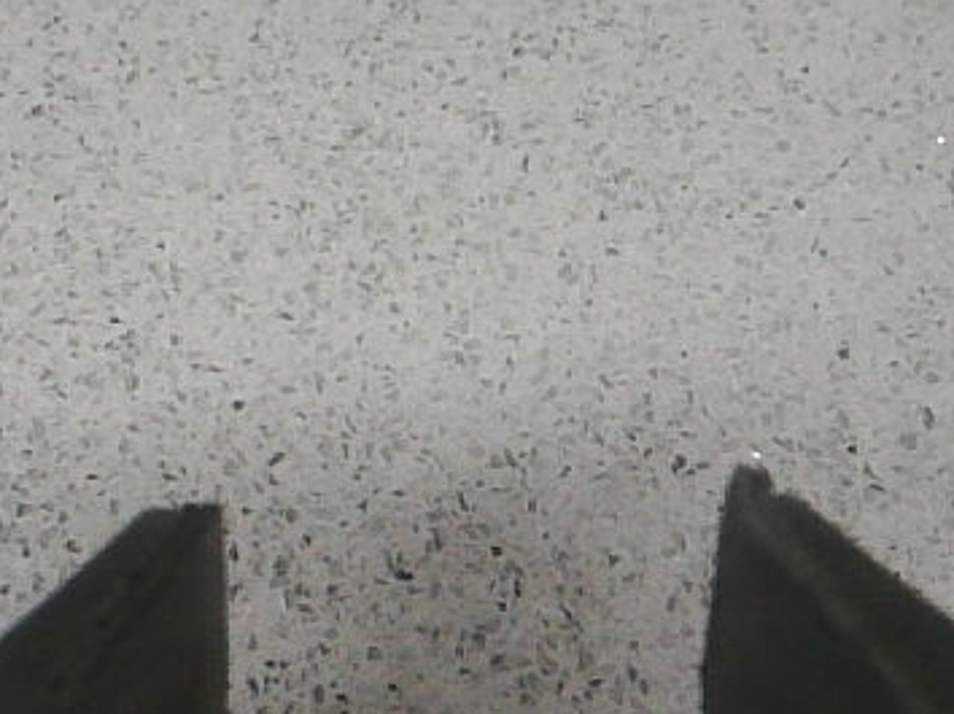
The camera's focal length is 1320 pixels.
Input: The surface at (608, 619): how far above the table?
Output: roughly 0 millimetres
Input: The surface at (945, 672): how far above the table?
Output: roughly 162 millimetres
